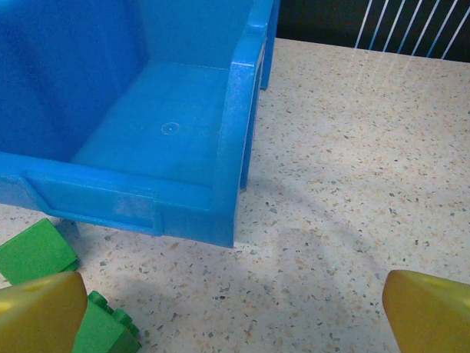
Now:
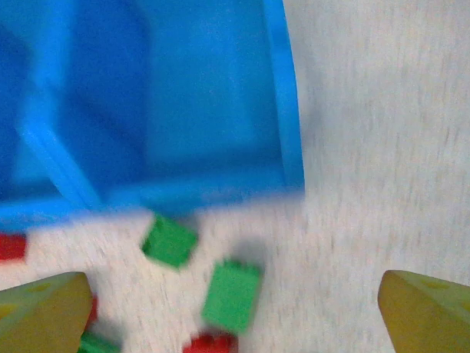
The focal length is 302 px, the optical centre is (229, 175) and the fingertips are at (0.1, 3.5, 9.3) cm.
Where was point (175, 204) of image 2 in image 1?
[69, 206]
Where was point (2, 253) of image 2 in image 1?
out of view
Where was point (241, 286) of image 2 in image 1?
[102, 332]
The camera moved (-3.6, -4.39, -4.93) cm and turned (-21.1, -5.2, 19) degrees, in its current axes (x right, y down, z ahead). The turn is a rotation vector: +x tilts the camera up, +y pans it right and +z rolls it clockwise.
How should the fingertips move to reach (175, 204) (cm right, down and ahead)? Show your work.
In image 1: (69, 206)
Lens distortion: small
Corrected for the turn = (69, 206) rotated by (21.1, 5.2, -19) degrees = (102, 141)
Disparity in x = 102 − 175 = -73 px
Pixels from centre = 102 − 229 = -127 px
Depth = (focal length × move right − pixels from centre × move ahead) ÷ disparity = (302 × (-3.6) − (-127) × (-4.93)) ÷ (-73) = (-1087.2 − 626.11) ÷ (-73) = -1713.31 ÷ (-73) = 23.5 cm
Right of the camera = (x − centre x) × depth ÷ focal length = (175 − 229) × 23.5 ÷ 302 = -4.2 cm
Down from the camera = (y − centre y) × depth ÷ focal length = (204 − 175) × 23.5 ÷ 302 = 2.3 cm
From the fingertips = (right, down, depth) − fingertips = (-4.2, 2.3, 23.5) − (0.1, 3.5, 9.3) = (-4.3, -1.2, 14.2) cm
Is that point where the fingertips would close? no
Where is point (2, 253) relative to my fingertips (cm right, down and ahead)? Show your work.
In image 1: out of view, so can't triangulate
Depth by eye ≈ 26.2 cm
Right of the camera ≈ -20.0 cm
Down from the camera ≈ 6.9 cm
From the fingertips = (right, down, depth) − fingertips = (-20.0, 6.9, 26.2) − (0.1, 3.5, 9.3) = (-20.1, 3.4, 16.9) cm
Is that point where the fingertips would close? no
